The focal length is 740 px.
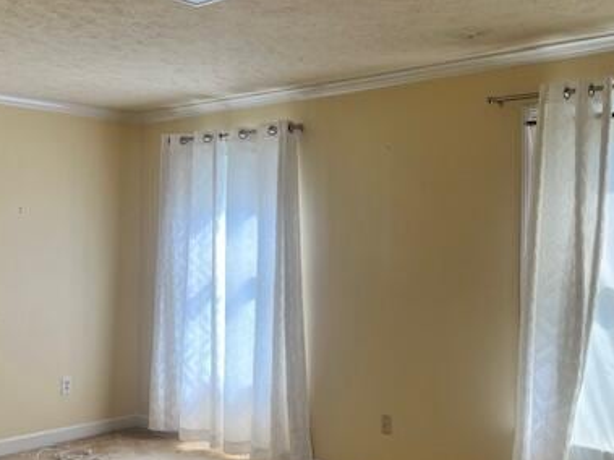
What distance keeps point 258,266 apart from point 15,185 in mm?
1776

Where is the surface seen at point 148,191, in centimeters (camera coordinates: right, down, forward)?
(-124, -29, 574)

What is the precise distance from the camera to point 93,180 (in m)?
5.50

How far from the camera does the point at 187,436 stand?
5113 mm

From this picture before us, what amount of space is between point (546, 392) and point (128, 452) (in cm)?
286

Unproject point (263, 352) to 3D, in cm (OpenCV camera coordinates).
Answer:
(-28, 78, 468)

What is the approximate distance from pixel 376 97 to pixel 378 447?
2.04 metres

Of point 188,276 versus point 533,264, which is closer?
point 533,264

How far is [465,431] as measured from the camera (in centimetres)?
389

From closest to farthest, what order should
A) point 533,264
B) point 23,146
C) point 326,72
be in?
1. point 533,264
2. point 326,72
3. point 23,146

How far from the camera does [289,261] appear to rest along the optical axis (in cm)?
457

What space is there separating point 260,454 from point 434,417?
1.25m

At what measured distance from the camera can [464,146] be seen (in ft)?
13.0

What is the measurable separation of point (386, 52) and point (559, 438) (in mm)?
2044

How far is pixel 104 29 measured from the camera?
3.35m

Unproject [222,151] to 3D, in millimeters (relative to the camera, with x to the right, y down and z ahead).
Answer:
(-583, -542, 5112)

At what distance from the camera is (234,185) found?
4.99m

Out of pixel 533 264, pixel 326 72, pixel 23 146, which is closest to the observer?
pixel 533 264

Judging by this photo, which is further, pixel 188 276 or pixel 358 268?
pixel 188 276

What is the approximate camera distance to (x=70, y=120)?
534 cm

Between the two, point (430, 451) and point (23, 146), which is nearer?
point (430, 451)

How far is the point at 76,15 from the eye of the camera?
3.13m

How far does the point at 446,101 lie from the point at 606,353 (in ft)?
5.10
